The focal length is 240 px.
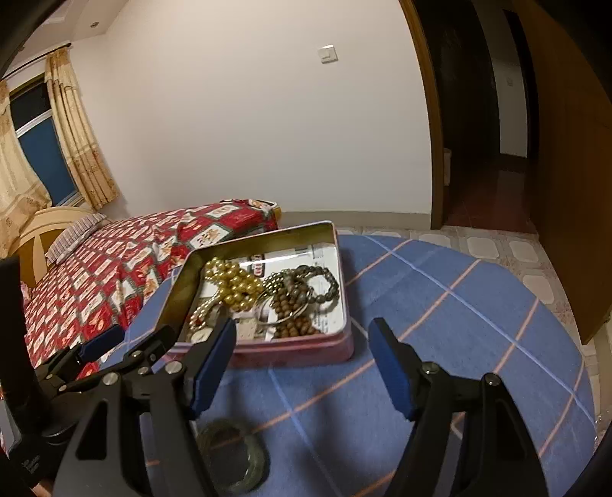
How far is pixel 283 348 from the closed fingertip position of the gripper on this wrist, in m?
0.054

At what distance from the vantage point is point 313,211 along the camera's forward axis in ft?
4.947

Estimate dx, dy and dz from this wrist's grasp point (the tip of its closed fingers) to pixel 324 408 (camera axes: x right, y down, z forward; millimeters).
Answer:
(19, 79, 28)

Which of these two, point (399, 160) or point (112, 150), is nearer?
point (399, 160)

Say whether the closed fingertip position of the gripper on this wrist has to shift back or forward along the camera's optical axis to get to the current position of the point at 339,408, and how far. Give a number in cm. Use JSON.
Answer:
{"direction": "forward", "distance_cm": 2.4}

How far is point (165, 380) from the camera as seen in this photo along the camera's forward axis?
65mm

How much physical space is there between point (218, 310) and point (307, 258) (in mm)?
124

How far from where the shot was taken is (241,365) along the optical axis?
19.8 cm

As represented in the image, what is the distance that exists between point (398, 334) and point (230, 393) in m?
0.162

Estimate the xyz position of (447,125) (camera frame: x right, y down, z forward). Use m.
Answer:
(1.596, -1.461, 1.827)

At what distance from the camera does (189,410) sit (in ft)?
0.199

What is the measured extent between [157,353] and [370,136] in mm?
1252

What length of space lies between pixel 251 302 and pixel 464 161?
276.3 centimetres

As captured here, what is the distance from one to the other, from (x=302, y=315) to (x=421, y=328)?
0.113 meters

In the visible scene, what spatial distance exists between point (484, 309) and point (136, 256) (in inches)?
26.04

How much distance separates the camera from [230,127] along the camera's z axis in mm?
1295

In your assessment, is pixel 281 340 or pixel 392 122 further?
pixel 392 122

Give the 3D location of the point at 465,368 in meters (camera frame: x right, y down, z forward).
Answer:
(0.134, 0.086, 0.138)

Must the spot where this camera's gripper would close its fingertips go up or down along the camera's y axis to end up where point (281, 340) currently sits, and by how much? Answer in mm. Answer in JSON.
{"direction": "down", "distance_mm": 23}

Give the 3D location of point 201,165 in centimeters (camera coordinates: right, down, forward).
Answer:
(-76.1, -74.1, 160.4)

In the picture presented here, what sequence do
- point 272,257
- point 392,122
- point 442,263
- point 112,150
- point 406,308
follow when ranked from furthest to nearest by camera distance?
point 112,150
point 392,122
point 272,257
point 442,263
point 406,308

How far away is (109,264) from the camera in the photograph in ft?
1.862

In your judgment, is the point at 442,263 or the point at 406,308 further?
the point at 442,263

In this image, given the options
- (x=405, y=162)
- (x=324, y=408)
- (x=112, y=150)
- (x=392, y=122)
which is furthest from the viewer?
(x=112, y=150)

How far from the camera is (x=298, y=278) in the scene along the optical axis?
250 millimetres

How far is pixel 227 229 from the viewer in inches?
18.61

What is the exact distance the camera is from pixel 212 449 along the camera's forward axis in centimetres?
14.1
